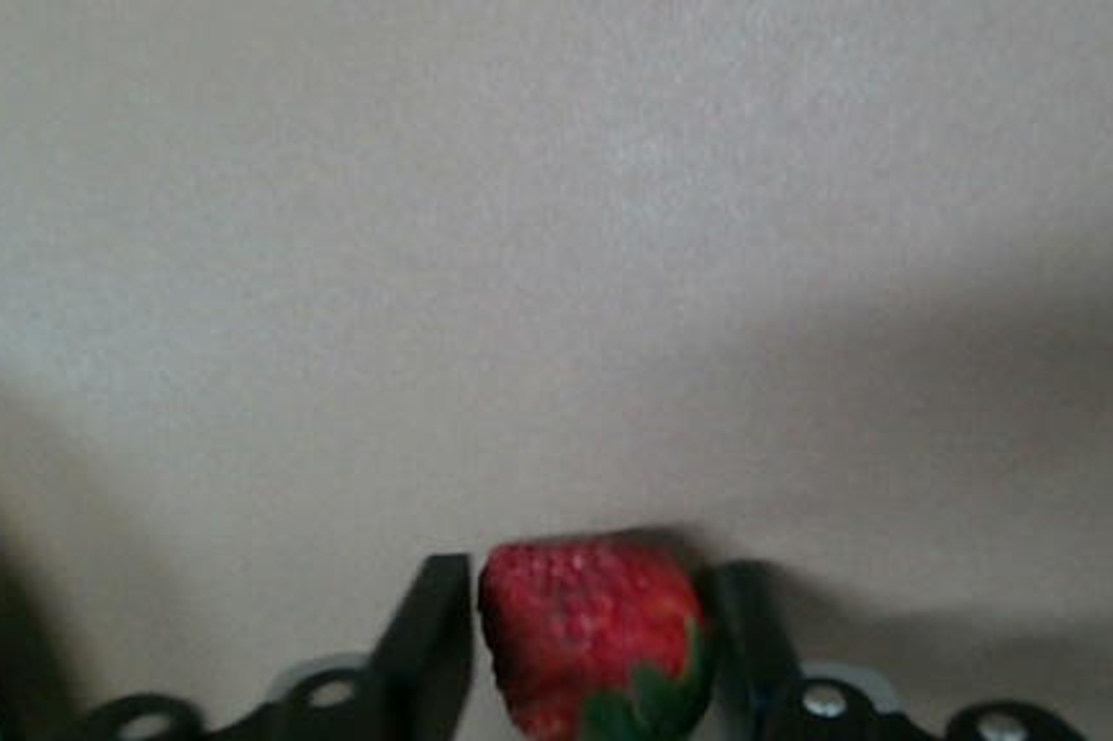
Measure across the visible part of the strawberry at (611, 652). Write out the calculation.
Real size ≈ 3.1 cm
Edge pixels: (494, 667), (711, 640)
Size in the image = √((711 − 494)² + (667 − 640)²) = 219 px
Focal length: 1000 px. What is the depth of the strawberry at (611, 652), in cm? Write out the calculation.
Depth = focal length × real size / size in the image = 1000 × 3.1 / 219 = 14.2 cm
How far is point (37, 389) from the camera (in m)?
0.197
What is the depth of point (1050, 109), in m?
0.138
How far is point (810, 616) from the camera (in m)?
0.151
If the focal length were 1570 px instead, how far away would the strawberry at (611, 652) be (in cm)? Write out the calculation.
Depth = focal length × real size / size in the image = 1570 × 3.1 / 219 = 22.2 cm
